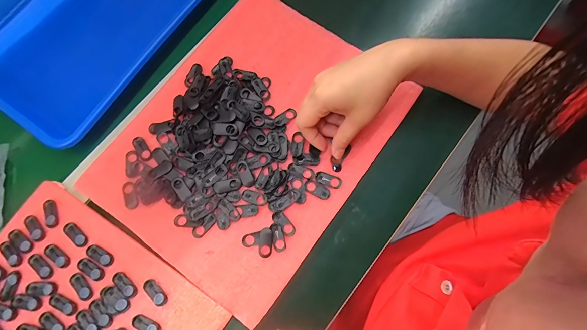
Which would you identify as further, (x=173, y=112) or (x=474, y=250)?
(x=173, y=112)

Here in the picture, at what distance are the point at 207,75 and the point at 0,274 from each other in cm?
31.6

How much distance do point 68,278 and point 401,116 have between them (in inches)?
16.56

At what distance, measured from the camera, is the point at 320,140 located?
32.7 cm

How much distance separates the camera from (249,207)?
32.5 centimetres

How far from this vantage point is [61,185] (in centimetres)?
33.7

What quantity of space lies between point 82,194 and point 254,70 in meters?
0.252

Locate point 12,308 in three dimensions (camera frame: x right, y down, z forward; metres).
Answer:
(-0.298, 0.152, 0.304)

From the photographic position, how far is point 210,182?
32.7 cm

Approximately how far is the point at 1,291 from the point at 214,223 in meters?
0.235

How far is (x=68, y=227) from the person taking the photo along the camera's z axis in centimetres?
32.0

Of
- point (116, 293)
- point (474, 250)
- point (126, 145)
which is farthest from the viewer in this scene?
point (126, 145)

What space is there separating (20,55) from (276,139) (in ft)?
1.319

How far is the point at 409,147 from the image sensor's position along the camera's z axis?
370mm

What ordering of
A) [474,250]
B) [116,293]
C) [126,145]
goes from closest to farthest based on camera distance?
1. [474,250]
2. [116,293]
3. [126,145]

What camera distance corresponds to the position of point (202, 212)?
32.3 centimetres

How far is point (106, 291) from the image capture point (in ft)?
1.002

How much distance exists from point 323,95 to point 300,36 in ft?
0.465

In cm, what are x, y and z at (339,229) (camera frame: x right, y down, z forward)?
(5.2, 7.3, 32.5)

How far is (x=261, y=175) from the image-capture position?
1.092ft

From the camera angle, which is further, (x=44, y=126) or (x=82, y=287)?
(x=44, y=126)

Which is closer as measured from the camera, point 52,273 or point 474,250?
point 474,250

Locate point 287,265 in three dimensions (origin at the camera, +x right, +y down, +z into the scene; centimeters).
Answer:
(-0.7, 11.0, 31.3)
